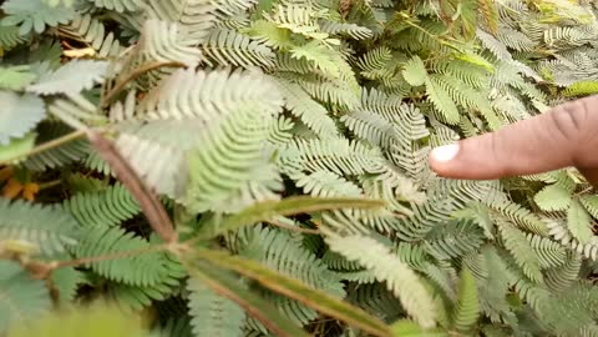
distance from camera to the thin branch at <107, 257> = 8.6 inches.
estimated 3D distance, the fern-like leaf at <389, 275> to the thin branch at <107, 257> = 3.0 inches.
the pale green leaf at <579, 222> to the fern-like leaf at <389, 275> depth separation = 5.3 inches.
